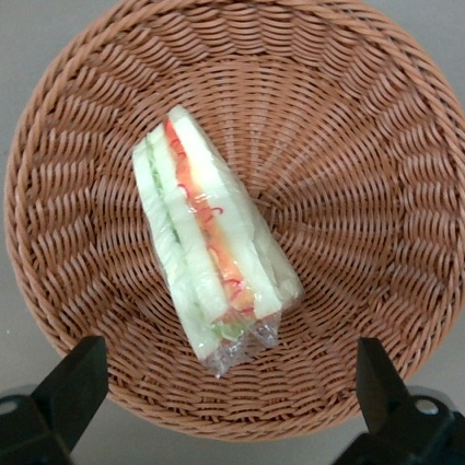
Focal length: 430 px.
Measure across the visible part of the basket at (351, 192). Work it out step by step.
Real size ~ 28.8 cm
Opposite edges: (69, 45), (421, 363)
Size in pixels = sqrt((421 - 69)**2 + (363 - 45)**2) = 474 px
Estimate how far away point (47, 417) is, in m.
0.110
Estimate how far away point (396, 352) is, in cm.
27.9
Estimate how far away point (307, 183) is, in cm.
29.1
